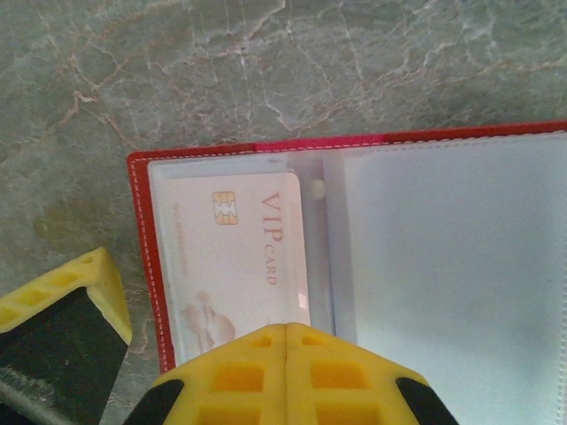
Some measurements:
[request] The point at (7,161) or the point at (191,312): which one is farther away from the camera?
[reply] the point at (7,161)
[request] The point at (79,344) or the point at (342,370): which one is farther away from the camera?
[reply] the point at (79,344)
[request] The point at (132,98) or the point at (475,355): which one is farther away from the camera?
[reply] the point at (132,98)
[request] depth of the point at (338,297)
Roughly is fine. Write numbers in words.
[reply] eleven centimetres
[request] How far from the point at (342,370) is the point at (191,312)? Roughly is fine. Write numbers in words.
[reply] eight centimetres
